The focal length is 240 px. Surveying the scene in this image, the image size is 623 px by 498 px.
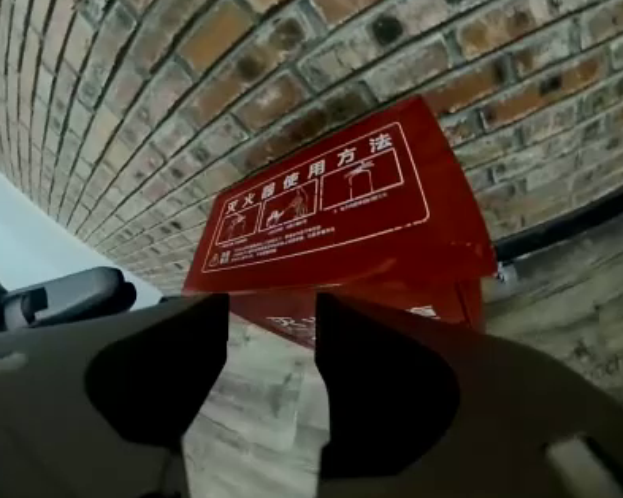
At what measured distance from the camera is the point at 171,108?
29.1 cm

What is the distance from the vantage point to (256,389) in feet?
2.654

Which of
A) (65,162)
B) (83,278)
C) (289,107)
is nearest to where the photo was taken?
(83,278)

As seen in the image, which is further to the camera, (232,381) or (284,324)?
(232,381)

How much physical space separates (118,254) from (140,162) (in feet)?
2.655

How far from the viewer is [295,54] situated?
0.725 ft

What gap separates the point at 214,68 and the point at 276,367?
2.807 feet

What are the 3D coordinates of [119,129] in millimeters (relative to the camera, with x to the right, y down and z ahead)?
(-367, -213, 329)

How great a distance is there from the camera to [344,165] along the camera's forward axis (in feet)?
0.814

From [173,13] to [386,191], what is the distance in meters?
0.327

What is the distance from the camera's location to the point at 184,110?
293 millimetres

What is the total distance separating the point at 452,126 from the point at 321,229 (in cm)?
24.2

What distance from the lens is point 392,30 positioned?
190 millimetres

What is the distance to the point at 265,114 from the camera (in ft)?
0.972

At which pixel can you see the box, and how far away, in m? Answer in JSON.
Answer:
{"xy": [340, 203], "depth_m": 0.231}

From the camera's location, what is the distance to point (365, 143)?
0.244 metres

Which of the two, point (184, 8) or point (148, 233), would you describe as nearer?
point (184, 8)

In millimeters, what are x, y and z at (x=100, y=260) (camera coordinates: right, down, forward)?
(-1141, 135, 1049)
